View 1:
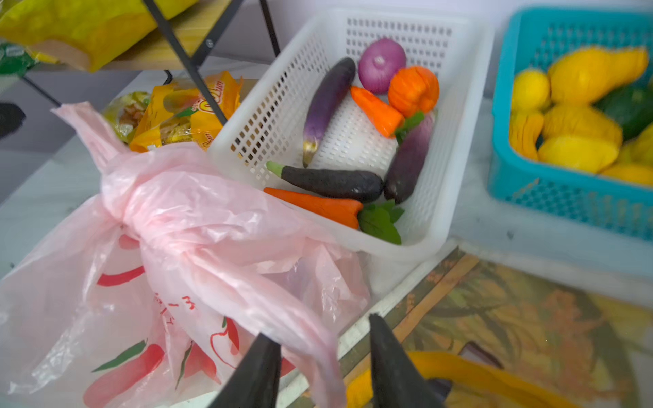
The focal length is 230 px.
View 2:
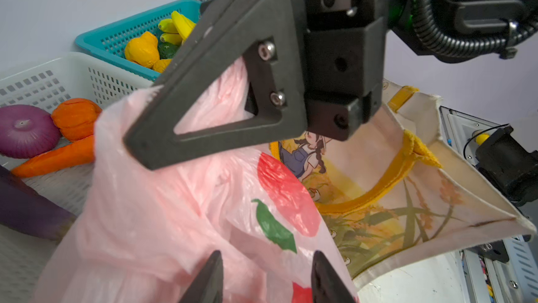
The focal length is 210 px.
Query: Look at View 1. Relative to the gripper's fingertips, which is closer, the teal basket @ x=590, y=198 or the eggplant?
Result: teal basket
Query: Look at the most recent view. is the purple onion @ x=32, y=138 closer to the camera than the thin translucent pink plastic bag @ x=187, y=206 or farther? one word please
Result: farther
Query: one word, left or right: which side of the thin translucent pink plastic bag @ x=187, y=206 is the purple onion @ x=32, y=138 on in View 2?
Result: left
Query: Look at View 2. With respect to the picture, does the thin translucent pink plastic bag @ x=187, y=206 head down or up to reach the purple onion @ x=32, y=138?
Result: up
